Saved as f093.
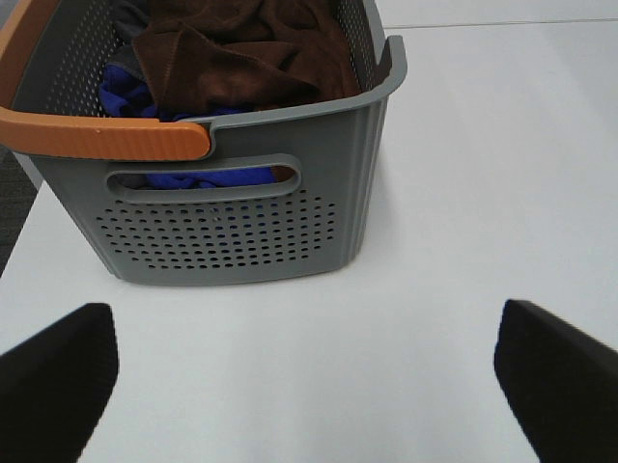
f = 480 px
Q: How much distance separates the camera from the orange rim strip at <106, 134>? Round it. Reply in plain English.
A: Around 0.26 m.
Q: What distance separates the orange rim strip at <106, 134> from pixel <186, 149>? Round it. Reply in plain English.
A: That's roughly 0.04 m.
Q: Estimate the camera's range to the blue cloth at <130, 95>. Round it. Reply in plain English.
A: 0.48 m, roughly.
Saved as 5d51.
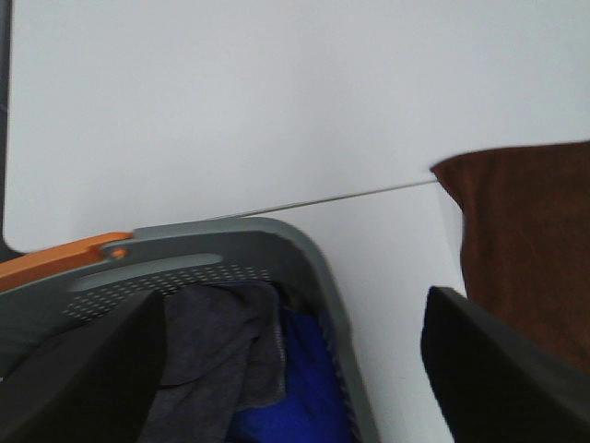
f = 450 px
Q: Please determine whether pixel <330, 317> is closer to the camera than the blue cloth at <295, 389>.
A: Yes
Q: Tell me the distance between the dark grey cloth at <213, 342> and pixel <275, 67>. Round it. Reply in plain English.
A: Straight line: 0.33 m.
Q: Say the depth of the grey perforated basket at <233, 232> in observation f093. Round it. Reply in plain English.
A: 0.35 m, roughly.
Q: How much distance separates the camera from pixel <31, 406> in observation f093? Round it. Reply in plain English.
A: Somewhere near 0.09 m.
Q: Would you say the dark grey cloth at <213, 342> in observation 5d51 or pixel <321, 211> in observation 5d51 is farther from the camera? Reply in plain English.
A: It would be pixel <321, 211> in observation 5d51.
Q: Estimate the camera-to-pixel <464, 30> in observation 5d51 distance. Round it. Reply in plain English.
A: I'd say 0.56 m.
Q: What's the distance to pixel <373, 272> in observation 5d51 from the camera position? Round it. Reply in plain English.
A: Around 0.47 m.
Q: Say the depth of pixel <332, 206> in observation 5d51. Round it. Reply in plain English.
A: I'd estimate 0.50 m.
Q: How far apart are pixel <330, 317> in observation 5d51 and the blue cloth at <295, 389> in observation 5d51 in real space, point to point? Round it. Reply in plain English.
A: roughly 0.13 m
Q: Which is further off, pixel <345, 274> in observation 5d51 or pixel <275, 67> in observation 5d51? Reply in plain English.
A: Pixel <275, 67> in observation 5d51 is further.
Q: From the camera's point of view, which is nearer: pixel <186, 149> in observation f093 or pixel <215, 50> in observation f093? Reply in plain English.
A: Pretty sure it's pixel <186, 149> in observation f093.
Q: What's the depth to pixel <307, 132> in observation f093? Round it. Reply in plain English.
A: It's 0.28 m away.
